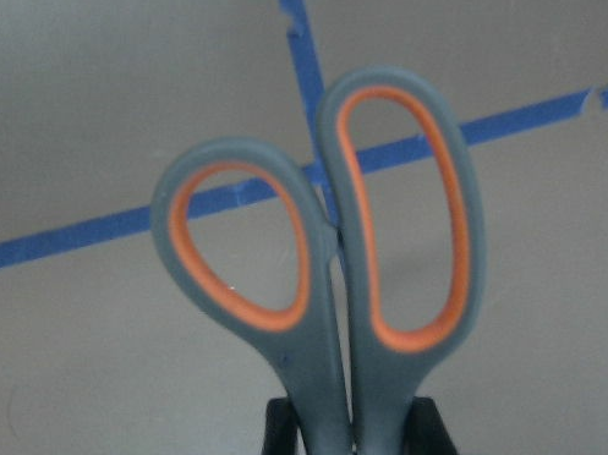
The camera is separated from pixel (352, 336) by 0.135 meters.
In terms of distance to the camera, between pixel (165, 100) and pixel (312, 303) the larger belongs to pixel (165, 100).
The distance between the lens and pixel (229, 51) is 0.224 meters.
